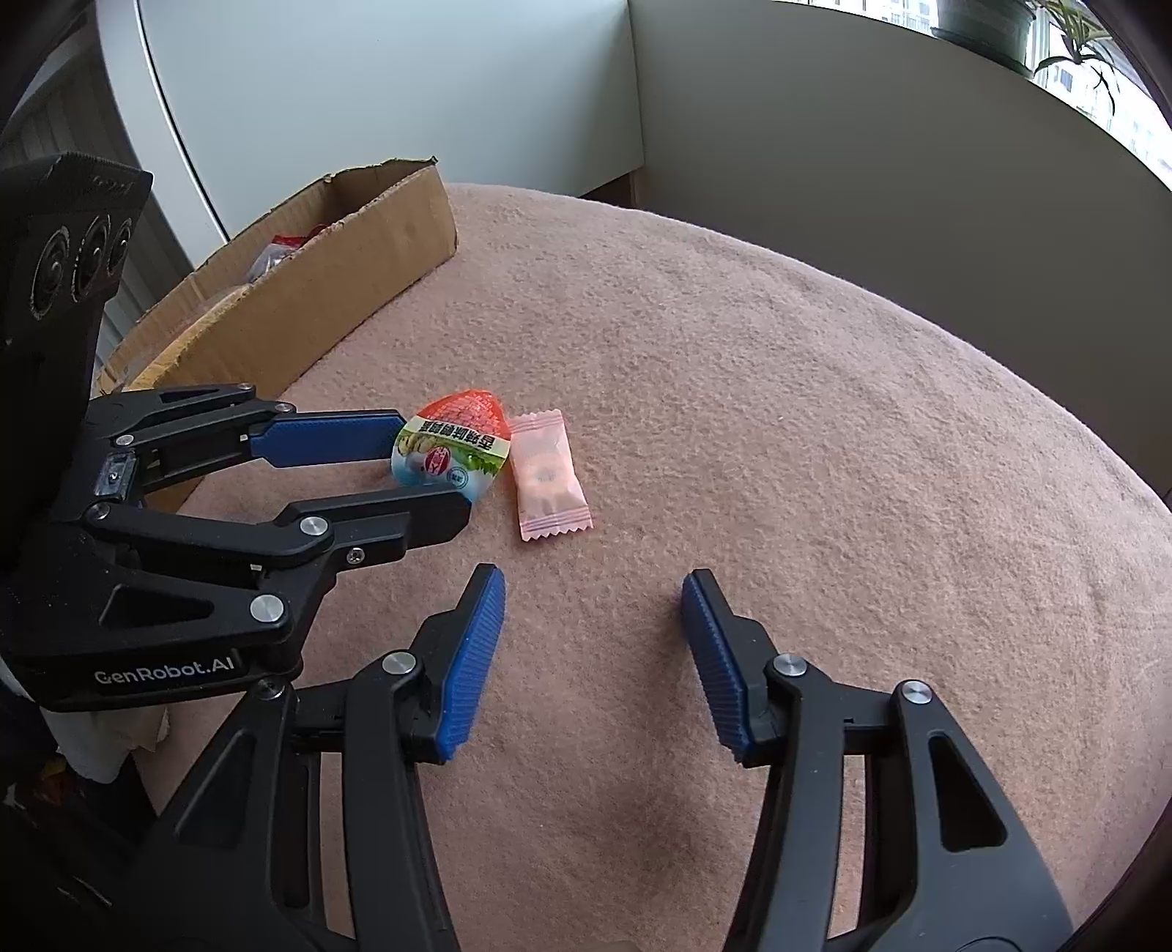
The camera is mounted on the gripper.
Side to side, the width of the small pink candy wrapper is about 1.9 centimetres.
Between the small pink candy wrapper and the cardboard box at (388, 216), the one that lies farther from the camera is the cardboard box.
